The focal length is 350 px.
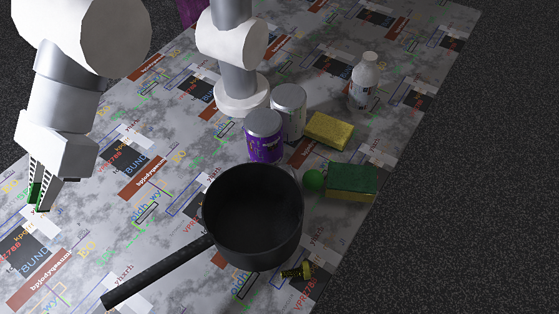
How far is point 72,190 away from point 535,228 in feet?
5.205

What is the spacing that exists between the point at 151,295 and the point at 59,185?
0.855 feet

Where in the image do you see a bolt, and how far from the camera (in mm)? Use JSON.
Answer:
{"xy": [298, 271], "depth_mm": 580}

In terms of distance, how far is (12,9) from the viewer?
387 millimetres

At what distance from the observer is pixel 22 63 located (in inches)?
79.73

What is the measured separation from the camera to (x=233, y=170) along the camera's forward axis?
0.619 metres

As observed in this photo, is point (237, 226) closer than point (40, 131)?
No

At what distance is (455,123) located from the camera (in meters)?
1.672

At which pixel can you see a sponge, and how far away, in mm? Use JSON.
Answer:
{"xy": [329, 131], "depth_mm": 738}

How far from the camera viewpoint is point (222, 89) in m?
0.810

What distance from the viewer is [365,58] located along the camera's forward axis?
695 millimetres

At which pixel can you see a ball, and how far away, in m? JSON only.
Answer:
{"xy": [312, 179], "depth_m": 0.659}

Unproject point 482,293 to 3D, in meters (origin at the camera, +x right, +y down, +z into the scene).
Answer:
(0.723, 0.485, 1.235)

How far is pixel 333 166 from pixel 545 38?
2.079 metres

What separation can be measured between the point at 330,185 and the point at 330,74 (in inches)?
13.72

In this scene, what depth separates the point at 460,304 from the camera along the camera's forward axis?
1.216 metres

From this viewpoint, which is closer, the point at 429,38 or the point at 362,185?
the point at 362,185

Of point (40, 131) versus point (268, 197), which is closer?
point (40, 131)

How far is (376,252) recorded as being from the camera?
4.361 ft

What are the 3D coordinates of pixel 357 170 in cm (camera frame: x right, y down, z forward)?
(15.1, 2.6, 66.7)
